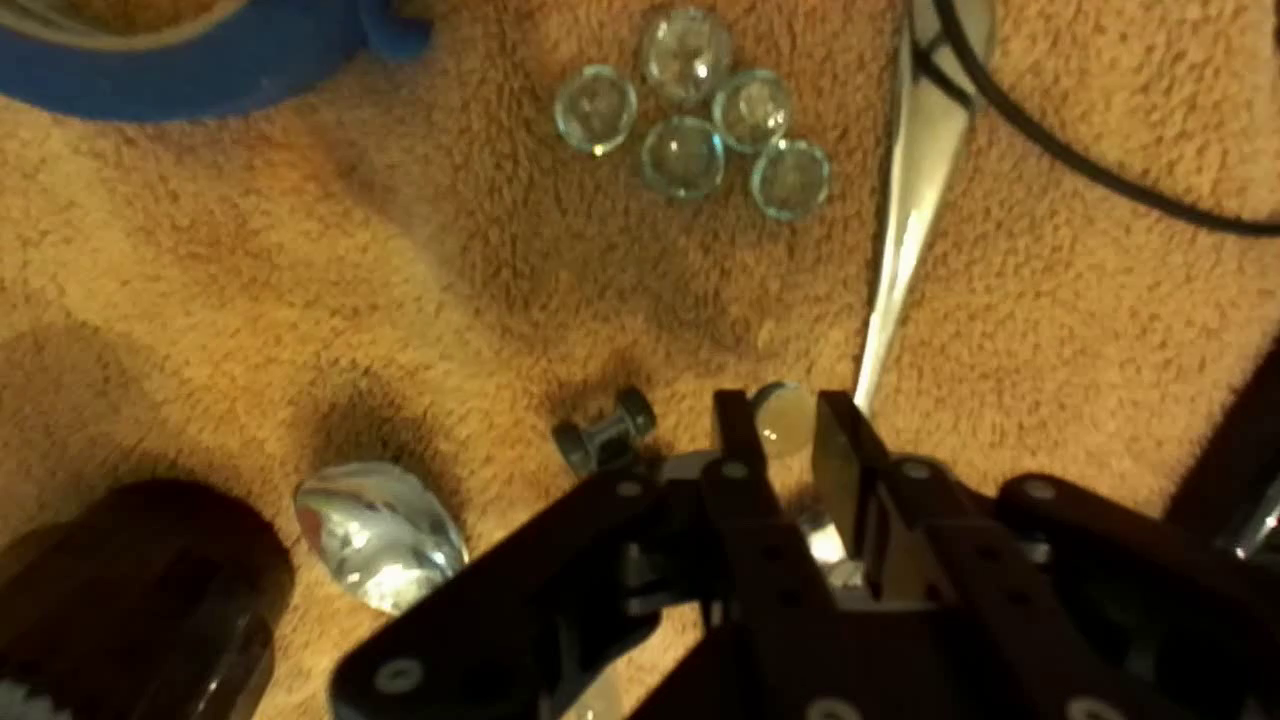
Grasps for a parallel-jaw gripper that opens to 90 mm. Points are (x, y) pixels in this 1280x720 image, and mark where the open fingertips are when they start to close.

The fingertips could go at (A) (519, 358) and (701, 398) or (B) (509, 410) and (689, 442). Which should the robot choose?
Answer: B

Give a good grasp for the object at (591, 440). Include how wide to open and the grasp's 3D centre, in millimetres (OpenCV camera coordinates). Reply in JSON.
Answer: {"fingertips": [[499, 448], [714, 391]], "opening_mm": 58, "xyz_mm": [-10, 15, 191]}

